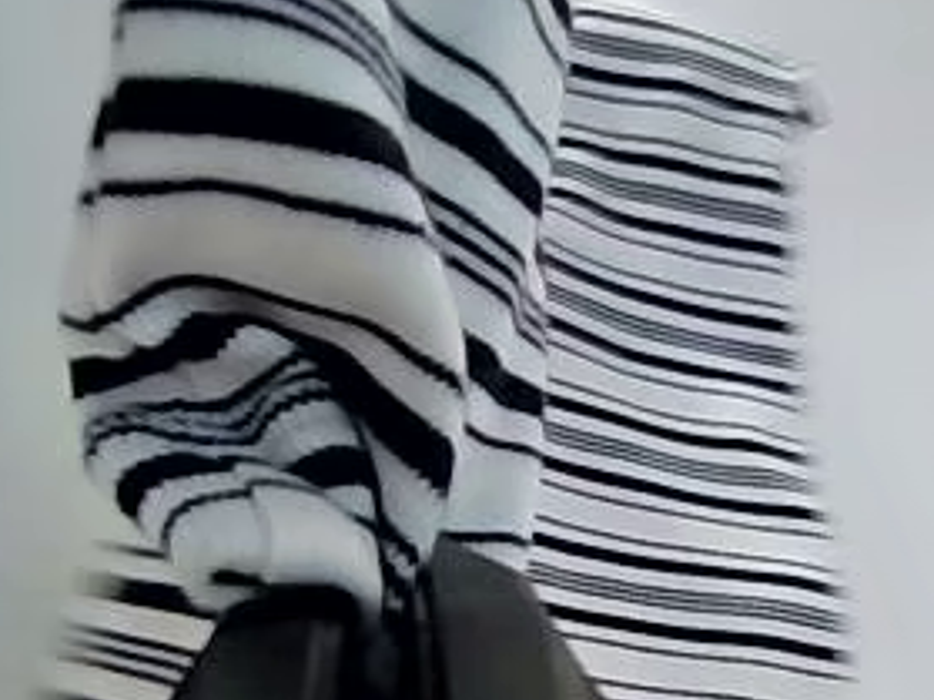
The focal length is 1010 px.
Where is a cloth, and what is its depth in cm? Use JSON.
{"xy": [329, 242], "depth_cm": 9.5}
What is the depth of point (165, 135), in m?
0.096
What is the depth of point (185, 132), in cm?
9.5
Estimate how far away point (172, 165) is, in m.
0.095
